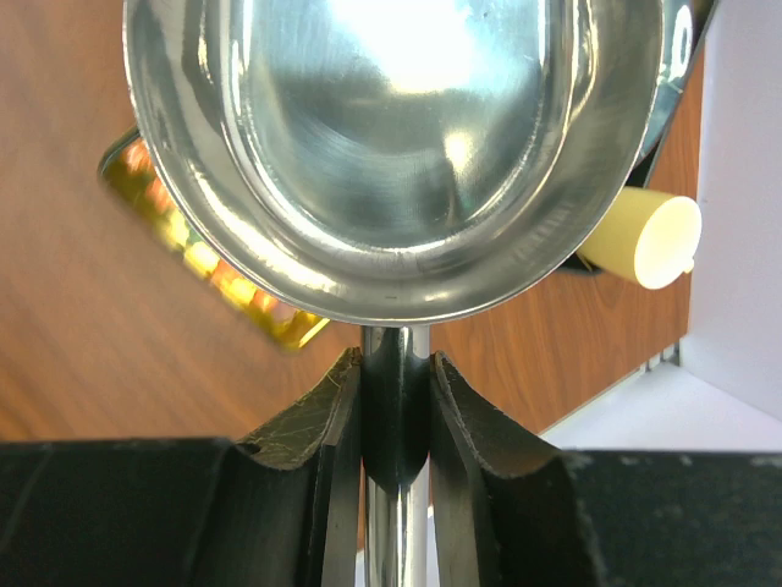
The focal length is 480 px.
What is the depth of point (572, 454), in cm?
3.4
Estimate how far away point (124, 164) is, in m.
0.255
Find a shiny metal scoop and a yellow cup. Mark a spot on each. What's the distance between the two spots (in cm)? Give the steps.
Shiny metal scoop: pixel (395, 162), depth ≈ 12.3 cm
Yellow cup: pixel (644, 241), depth ≈ 39.6 cm
Gap in the image plane ≈ 20.4 cm
Depth gap = 39.6 - 12.3 = 27.3 cm
Distance = sqrt(gap in the image plane^2 + depth gap^2) = sqrt(20.4^2 + 27.3^2) = 34.1 cm
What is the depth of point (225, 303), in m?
0.361
